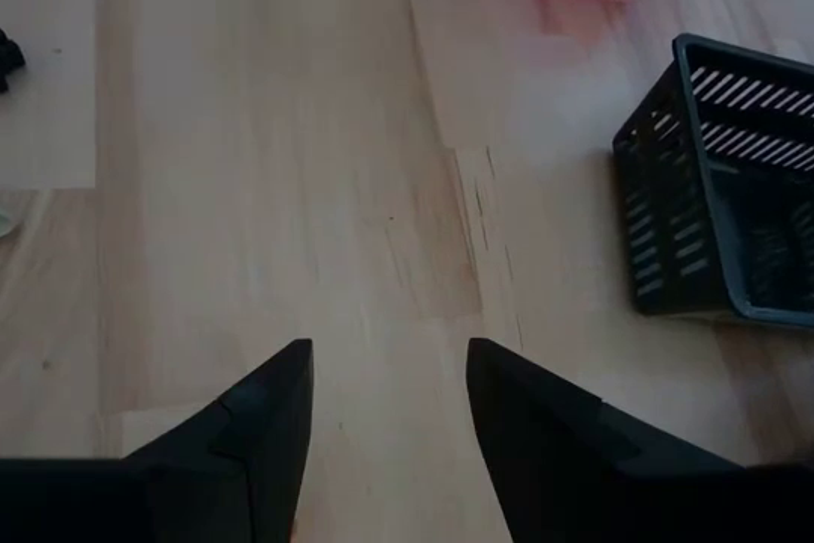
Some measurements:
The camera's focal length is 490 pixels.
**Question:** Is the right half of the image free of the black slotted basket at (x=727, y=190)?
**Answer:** no

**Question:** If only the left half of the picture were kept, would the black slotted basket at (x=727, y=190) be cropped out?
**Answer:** yes

